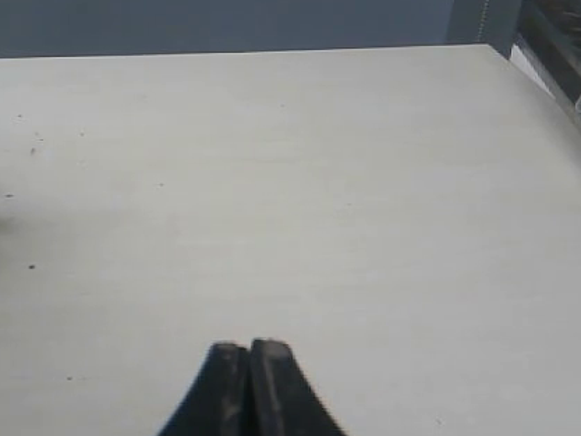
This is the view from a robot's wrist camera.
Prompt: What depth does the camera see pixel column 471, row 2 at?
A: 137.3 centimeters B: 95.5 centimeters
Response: B

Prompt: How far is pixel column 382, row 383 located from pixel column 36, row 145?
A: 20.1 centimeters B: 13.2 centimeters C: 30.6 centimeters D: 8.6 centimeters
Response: C

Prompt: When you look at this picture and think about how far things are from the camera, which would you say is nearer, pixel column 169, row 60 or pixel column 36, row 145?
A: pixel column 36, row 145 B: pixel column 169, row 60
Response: A

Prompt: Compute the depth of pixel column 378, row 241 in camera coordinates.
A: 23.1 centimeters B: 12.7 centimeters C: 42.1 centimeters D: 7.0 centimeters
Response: C

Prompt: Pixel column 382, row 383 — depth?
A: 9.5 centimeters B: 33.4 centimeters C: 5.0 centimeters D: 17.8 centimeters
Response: B

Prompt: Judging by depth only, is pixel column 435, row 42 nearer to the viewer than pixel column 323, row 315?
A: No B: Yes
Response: A

